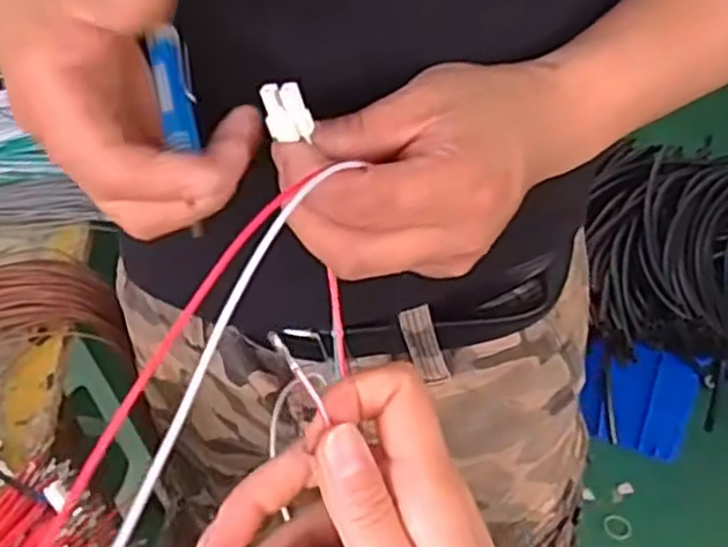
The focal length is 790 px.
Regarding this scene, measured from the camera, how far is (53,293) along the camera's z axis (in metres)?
0.69

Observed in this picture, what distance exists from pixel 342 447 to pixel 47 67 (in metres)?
0.17

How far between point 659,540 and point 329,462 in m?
1.25

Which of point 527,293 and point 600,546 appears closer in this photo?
point 527,293

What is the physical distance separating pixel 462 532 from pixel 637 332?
3.522 feet

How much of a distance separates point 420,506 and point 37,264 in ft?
1.85

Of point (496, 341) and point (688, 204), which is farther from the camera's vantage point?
point (688, 204)

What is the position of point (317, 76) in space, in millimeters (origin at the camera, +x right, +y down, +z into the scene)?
(-23, -98, 395)

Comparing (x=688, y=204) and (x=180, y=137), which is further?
(x=688, y=204)

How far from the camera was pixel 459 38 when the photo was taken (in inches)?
14.99

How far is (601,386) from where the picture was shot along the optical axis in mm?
1285

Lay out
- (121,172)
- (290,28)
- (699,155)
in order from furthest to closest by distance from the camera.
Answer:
(699,155) > (290,28) > (121,172)

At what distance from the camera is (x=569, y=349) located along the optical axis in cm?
55.7

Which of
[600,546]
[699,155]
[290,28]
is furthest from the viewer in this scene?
[699,155]

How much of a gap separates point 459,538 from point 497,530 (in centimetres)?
41.7

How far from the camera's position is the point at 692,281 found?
1.33 metres

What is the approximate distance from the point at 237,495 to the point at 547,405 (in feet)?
1.13

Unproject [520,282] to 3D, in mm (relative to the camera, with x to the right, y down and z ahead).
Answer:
(101, 6, 511)

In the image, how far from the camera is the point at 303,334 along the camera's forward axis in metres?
0.51

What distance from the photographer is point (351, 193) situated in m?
0.27

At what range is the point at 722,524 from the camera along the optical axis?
4.397 feet

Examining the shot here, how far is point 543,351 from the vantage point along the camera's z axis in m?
0.54

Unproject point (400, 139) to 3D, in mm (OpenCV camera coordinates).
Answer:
(14, -51, 298)
